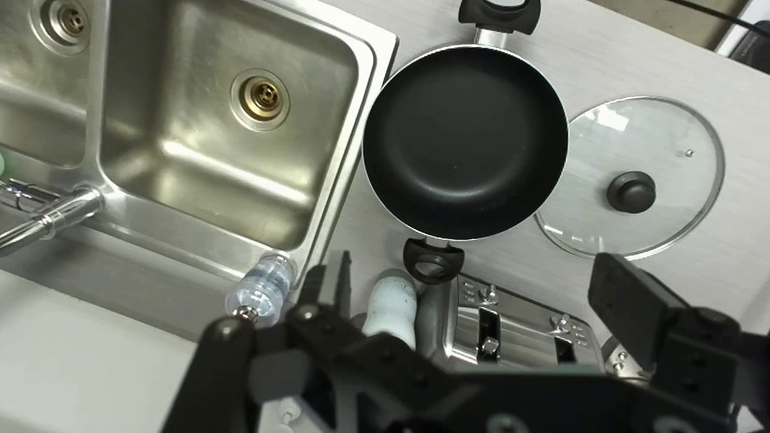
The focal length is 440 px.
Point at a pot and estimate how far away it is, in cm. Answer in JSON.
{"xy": [462, 145], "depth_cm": 64.5}
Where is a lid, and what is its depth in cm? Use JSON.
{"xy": [667, 198], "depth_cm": 63.4}
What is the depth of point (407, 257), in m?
0.629
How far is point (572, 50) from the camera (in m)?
0.563
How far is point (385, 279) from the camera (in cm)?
74.3
